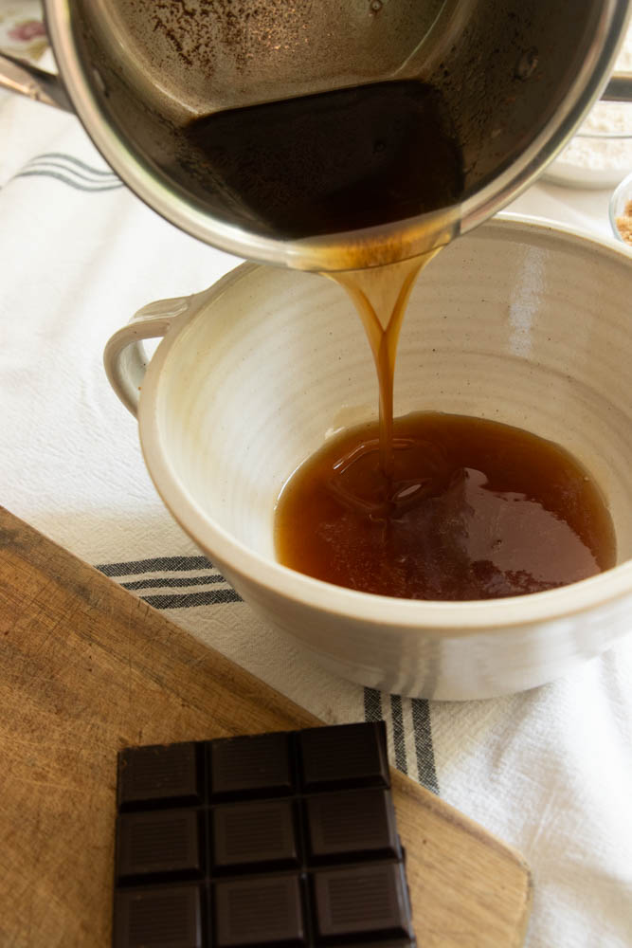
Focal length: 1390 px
The camera sees the bowl handle at (133,349) at a depth of 62.5 cm.
